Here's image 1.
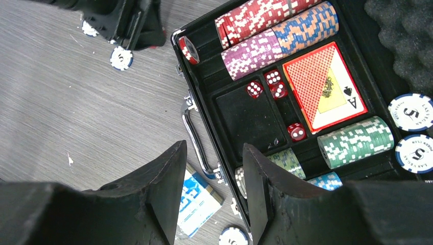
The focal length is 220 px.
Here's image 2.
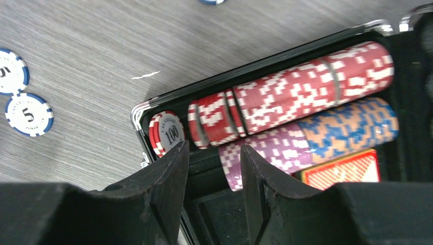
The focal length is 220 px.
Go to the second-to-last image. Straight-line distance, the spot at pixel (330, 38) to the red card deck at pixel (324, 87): 2.3 inches.
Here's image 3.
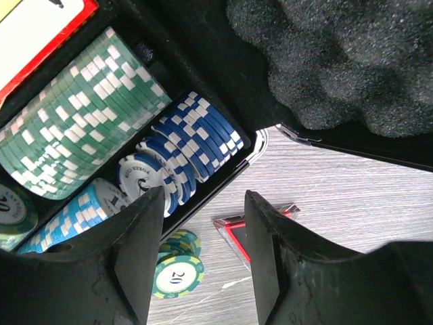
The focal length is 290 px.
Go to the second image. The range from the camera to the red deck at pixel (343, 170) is 7.6 inches.
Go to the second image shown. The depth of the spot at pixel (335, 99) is 6.3 inches.
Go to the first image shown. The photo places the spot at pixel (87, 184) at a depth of 14.6 inches.
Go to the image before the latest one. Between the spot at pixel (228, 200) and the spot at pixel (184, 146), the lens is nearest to the spot at pixel (184, 146).
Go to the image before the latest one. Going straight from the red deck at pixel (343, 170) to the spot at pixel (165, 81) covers 6.9 inches.
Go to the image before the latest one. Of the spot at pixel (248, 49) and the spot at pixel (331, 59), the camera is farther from the spot at pixel (248, 49).
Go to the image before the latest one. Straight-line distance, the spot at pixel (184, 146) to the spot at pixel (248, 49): 4.3 inches.
